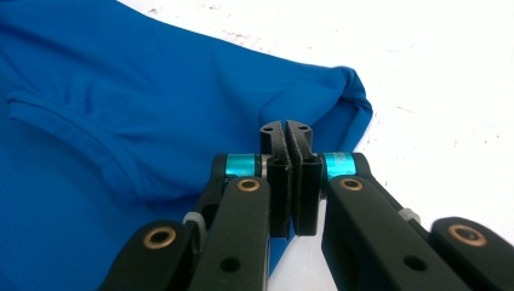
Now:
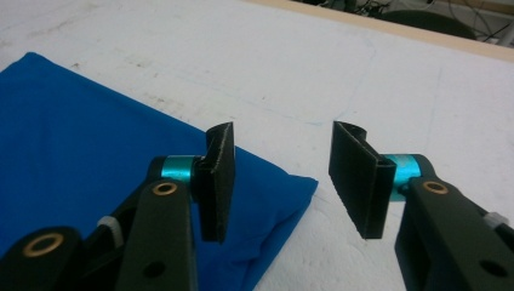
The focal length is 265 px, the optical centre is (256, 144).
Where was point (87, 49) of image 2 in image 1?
out of view
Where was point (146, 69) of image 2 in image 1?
[218, 11]
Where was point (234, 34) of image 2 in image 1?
out of view
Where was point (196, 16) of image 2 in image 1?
out of view
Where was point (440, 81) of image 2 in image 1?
out of view
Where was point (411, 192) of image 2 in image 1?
on the gripper
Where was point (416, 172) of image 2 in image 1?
on the gripper
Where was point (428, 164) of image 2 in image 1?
on the gripper
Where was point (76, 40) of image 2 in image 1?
out of view
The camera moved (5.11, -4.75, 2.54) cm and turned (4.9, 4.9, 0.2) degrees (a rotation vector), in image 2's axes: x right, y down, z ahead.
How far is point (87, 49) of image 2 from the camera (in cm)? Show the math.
In image 1: out of view, so can't triangulate
Estimated depth ≈ 32.7 cm
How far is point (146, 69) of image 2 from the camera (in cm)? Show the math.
In image 1: (218, 11)
Lens distortion: small
Corrected for the turn = (218, 11) rotated by (-4.9, -4.9, -0.2) degrees = (196, 37)
Disparity in x = 196 − 146 = 50 px
Pixels from centre = 196 − 256 = -60 px
Depth = (focal length × move right − pixels from centre × move ahead) / disparity = (265 × 5.11 − (-60) × 2.54) / 50 = (1354.15 − (-152.4)) / 50 = 1506.55 / 50 = 30.1 cm
